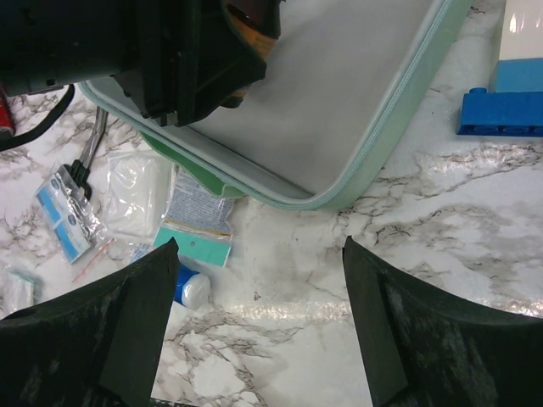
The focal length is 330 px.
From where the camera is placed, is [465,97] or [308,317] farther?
[308,317]

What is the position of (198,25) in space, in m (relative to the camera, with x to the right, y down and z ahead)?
(-0.035, -0.084, 0.155)

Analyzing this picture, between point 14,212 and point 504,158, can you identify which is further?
point 14,212

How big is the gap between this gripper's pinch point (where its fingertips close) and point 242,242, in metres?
0.156

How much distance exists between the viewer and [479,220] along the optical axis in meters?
0.226

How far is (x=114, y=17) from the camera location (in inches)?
5.54

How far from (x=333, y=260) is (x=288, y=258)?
3.9cm

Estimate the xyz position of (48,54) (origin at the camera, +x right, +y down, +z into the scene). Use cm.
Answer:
(-9.0, -6.0, 13.2)

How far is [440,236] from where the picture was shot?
23.6 centimetres

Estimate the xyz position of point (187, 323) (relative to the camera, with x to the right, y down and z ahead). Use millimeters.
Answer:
(-85, 117, 328)

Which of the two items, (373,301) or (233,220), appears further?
(233,220)

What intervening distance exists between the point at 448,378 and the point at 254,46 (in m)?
0.213

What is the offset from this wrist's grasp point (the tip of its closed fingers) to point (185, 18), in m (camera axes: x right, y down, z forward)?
(-0.034, -0.105, 0.002)

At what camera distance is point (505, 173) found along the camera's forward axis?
220mm

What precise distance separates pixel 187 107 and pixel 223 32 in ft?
0.152

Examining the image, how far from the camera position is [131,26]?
5.79 inches

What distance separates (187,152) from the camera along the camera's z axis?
0.226 meters

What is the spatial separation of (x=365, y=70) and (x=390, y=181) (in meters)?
0.088

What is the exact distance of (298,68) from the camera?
0.277m

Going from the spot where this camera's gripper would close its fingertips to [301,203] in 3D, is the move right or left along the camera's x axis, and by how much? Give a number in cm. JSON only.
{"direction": "right", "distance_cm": 2.2}

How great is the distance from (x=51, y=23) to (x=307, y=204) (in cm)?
14.2

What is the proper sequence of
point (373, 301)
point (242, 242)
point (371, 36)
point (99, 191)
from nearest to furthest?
1. point (373, 301)
2. point (371, 36)
3. point (242, 242)
4. point (99, 191)

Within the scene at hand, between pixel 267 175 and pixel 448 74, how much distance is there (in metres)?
0.150

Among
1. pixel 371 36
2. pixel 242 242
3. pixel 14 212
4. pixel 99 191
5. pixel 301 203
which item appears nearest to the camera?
pixel 301 203

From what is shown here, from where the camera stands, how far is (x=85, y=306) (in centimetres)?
8.0

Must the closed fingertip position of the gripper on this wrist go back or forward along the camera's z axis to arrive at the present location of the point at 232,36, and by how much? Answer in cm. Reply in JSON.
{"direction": "forward", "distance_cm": 4.1}

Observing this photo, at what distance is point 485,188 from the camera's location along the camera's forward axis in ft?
0.736
